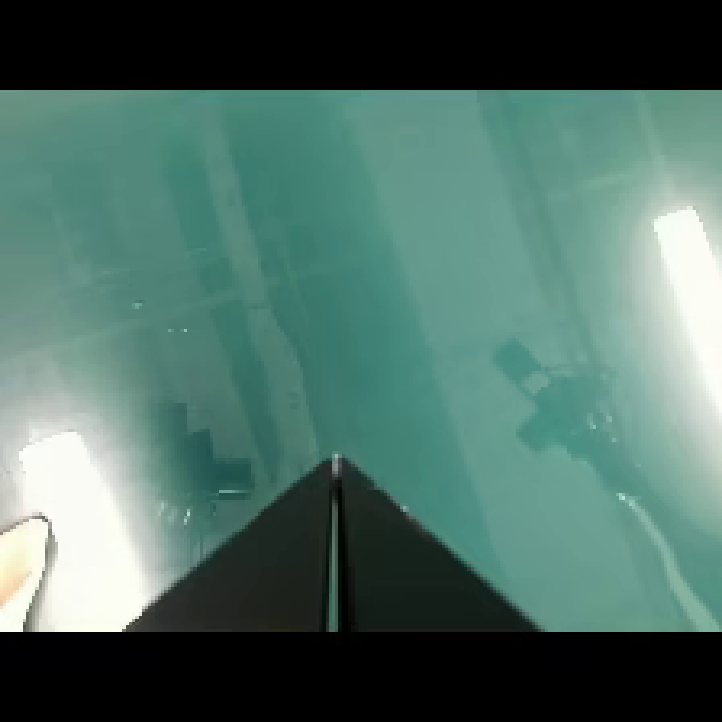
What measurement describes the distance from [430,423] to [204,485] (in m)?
0.137

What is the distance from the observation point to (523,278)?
47.4 cm

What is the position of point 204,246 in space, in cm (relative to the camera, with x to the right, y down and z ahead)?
(-7.6, -7.3, 44.8)

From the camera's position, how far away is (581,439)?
47.7 centimetres

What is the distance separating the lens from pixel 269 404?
449 mm

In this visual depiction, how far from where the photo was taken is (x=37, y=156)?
435mm

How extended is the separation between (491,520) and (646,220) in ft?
0.684

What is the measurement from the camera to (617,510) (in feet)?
1.571

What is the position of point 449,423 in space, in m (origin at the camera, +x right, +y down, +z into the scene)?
(0.068, 0.030, 0.466)

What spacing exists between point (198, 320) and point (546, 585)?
262 millimetres

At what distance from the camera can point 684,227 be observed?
483 millimetres

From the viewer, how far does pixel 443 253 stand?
46.6 cm

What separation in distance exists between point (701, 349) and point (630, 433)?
7.2 centimetres

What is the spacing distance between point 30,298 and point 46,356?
0.110 feet

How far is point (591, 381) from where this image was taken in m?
0.478

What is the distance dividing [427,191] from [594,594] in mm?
266

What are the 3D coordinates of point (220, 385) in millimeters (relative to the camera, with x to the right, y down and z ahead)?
(-66, 7, 444)

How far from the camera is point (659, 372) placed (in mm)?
485
